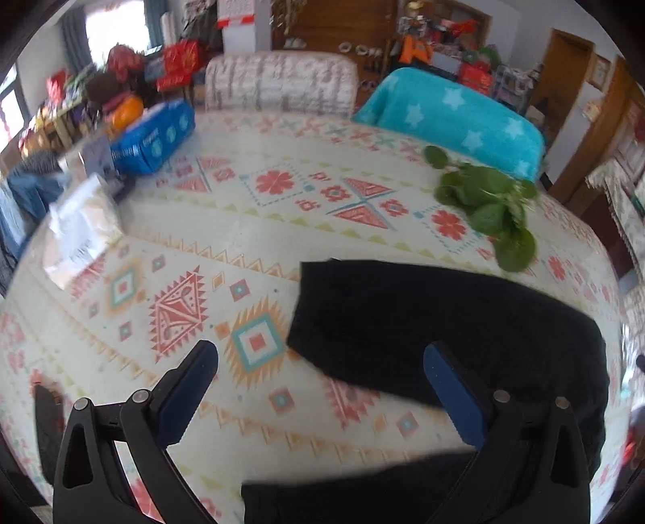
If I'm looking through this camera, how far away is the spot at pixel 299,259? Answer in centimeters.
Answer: The camera is 26.1 centimeters from the spot at pixel 299,259.
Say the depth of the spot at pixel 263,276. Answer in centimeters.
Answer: Somewhere near 24.8 centimeters.
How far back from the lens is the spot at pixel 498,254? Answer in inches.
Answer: Around 11.1 inches.
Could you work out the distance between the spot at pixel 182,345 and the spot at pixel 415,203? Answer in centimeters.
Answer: It's about 33.3 centimeters.
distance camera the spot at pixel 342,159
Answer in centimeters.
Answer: 36.0 centimeters, roughly.
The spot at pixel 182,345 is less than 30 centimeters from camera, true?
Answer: yep
